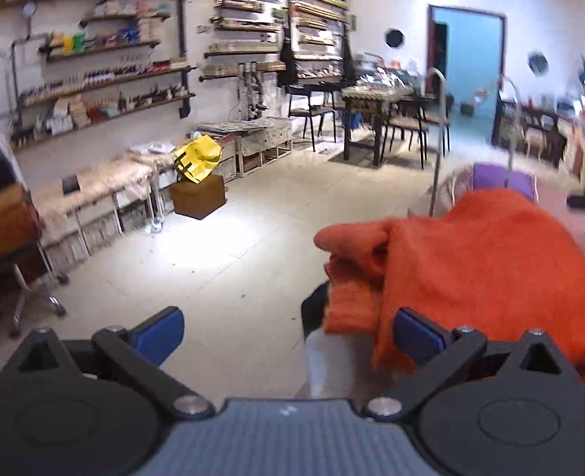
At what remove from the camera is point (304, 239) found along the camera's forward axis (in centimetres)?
196.4

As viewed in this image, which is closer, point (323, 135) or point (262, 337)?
point (262, 337)

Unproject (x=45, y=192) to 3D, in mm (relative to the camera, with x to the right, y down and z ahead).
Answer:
(-1427, -260, 1510)

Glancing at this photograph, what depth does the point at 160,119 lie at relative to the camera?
2.130 meters

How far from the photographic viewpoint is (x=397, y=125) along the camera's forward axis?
121.54 inches

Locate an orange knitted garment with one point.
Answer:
[480,272]

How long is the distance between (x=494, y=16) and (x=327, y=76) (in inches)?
103.75

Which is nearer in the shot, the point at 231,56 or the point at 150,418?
the point at 150,418

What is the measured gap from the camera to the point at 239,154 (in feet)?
8.509

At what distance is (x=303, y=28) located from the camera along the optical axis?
3214mm

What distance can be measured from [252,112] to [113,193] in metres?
1.629

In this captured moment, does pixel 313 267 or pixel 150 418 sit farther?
pixel 313 267

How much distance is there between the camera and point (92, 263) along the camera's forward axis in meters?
1.715

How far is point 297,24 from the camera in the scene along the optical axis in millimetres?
3092

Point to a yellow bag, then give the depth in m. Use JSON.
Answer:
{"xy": [198, 159], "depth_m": 2.079}

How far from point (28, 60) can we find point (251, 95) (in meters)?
2.036

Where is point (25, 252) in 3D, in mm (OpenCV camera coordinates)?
(-1184, 67, 1111)

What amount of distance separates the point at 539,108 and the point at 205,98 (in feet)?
13.783

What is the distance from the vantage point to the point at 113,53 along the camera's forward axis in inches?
60.68
